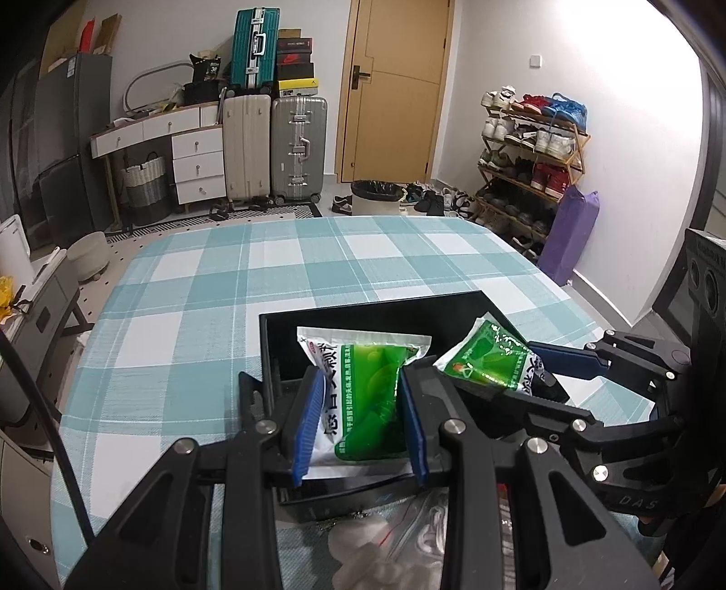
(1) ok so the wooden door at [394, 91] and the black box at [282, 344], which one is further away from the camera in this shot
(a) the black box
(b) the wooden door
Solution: b
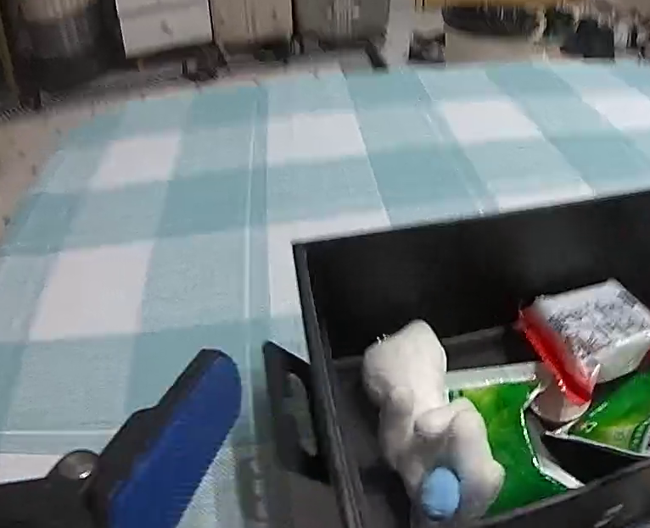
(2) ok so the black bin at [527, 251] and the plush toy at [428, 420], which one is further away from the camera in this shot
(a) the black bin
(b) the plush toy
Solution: a
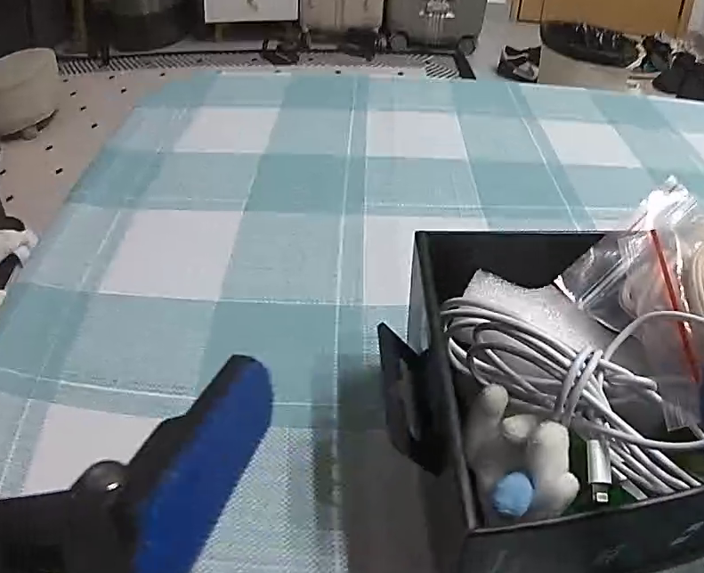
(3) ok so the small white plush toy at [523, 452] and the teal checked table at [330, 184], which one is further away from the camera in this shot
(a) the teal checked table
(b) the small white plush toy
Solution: a
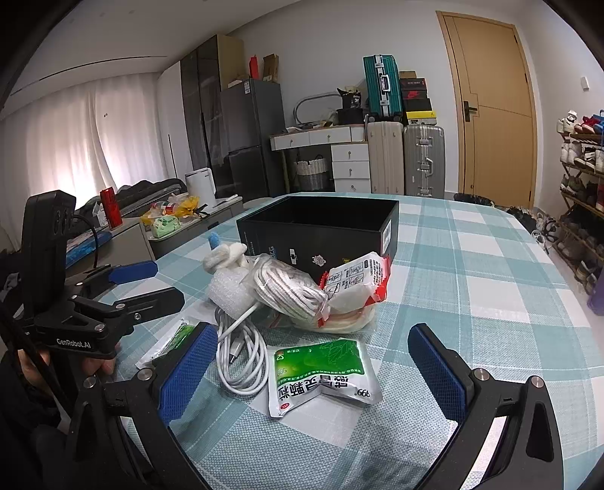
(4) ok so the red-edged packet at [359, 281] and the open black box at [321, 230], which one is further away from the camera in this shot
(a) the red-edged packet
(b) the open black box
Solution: b
